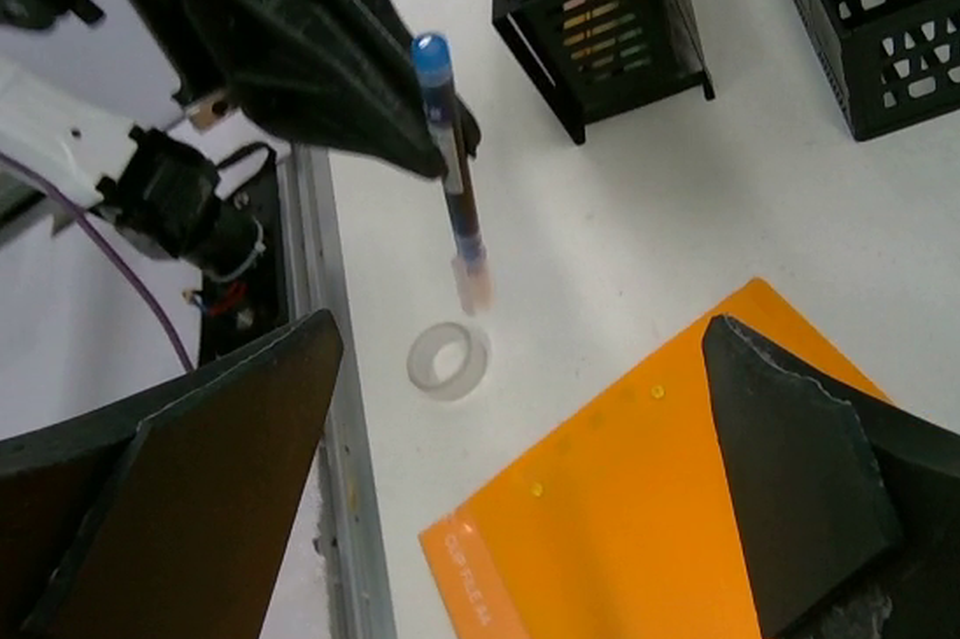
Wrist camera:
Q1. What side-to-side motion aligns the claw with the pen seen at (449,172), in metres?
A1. left by 0.024

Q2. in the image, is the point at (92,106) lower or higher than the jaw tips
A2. higher

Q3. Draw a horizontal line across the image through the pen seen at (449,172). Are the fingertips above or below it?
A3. below

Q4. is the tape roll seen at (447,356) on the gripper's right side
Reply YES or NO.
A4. NO

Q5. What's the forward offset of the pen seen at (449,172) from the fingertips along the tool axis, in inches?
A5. 2.6

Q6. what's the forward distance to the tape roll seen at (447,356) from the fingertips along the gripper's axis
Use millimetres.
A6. 162

